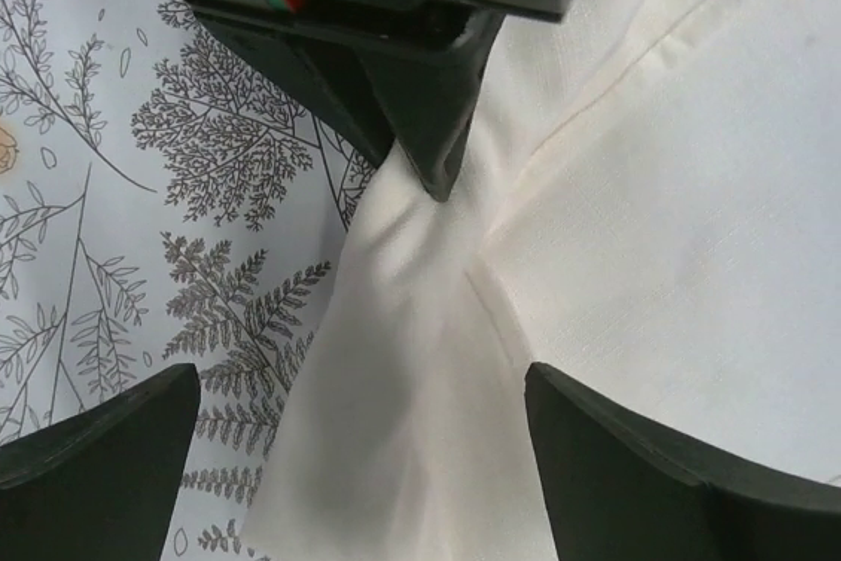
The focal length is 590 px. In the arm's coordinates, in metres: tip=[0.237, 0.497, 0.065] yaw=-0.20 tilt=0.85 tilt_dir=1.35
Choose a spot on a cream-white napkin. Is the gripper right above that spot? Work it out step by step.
Cream-white napkin: pixel (637, 229)
Going straight down, the gripper lands at: (358, 362)
Gap right in the picture ≈ 0.091 m
Gap up in the picture ≈ 0.043 m
Picture right, in the arm's axes = (cos(yaw), sin(yaw)) = (cos(-0.20), sin(-0.20)) = (0.980, -0.199)
Picture up, in the arm's axes = (-sin(yaw), cos(yaw)) = (0.199, 0.980)
Move = gap right × picture right + gap up × picture up = 0.091 × (0.980, -0.199) + 0.043 × (0.199, 0.980) = (0.098, 0.024) m
New position = tip + move = (0.237, 0.497) + (0.098, 0.024) = (0.335, 0.521) m
Length of the move = √(0.098² + 0.024²) = 0.101 m
Lined up (within 0.02 m)? 0.101 ≥ 0.02, so no
